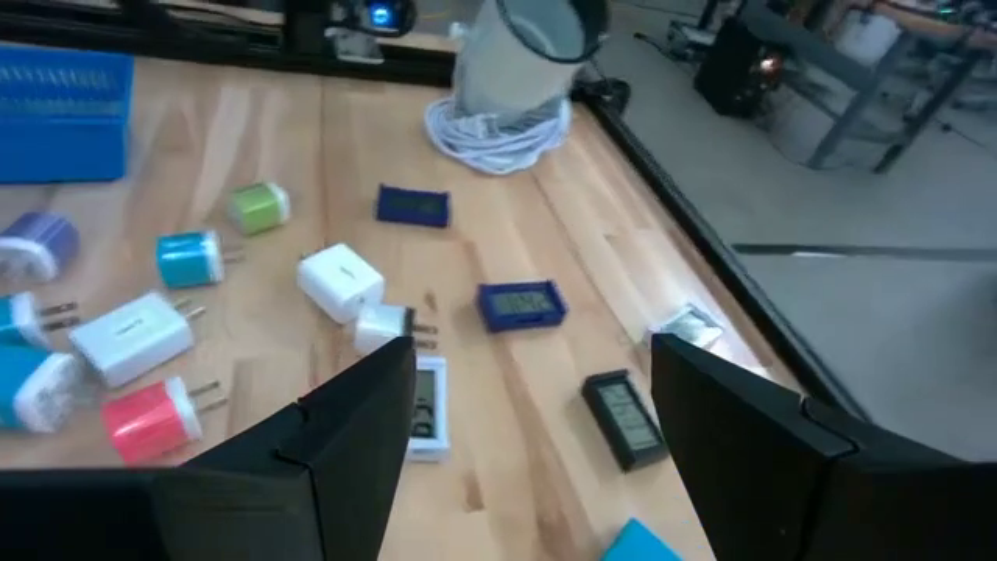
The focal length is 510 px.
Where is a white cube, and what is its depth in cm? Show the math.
Pixel: (340, 281)
Edge pixels: (317, 305), (362, 259)
Span in the image = √((362 - 317)² + (305 - 259)²) = 64 px
Actual span ≈ 4.2 cm
Depth = focal length · actual span / span in the image = 510 · 4.2 / 64 = 33.5 cm
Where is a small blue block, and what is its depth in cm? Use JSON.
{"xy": [634, 532], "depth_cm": 26.6}
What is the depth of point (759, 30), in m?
3.022
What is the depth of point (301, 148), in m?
0.477
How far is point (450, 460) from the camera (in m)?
0.290
